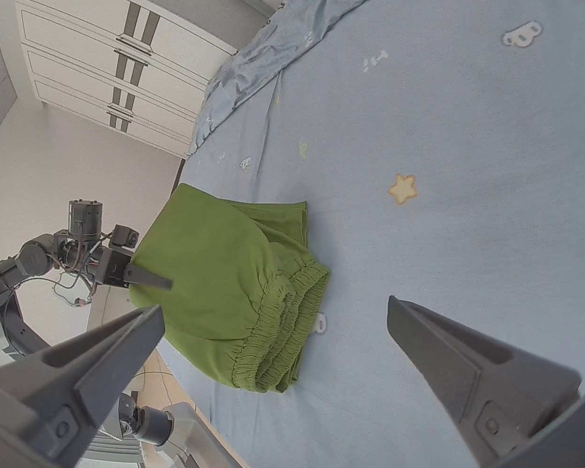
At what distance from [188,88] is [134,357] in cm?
178.0

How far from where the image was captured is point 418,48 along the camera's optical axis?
0.27 meters

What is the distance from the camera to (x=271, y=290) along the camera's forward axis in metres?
0.29

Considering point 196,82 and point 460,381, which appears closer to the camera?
point 460,381

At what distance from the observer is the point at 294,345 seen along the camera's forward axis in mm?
299

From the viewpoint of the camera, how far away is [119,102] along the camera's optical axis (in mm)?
1506

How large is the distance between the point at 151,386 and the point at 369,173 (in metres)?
3.37

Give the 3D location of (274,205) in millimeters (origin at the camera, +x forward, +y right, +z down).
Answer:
(371, -28, -44)

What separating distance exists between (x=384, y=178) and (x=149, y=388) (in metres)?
3.50

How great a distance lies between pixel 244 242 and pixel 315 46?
516mm

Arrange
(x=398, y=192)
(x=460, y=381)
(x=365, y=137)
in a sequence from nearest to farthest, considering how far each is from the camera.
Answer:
(x=460, y=381) < (x=398, y=192) < (x=365, y=137)

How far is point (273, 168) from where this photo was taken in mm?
499

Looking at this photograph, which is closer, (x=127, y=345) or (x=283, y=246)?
(x=127, y=345)

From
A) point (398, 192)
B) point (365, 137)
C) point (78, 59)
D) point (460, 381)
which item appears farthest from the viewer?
point (78, 59)

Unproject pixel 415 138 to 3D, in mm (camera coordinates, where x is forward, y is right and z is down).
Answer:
(264, 151, -109)

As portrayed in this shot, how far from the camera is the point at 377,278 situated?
270 mm

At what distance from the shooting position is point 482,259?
0.626 ft

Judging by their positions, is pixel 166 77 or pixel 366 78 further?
pixel 166 77

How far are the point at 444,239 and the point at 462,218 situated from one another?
2.6 centimetres

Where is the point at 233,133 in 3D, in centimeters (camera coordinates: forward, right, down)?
(76.8, -19.9, -34.1)

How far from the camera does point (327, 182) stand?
1.208ft

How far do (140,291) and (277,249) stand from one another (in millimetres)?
207

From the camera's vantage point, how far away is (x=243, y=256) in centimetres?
32.4
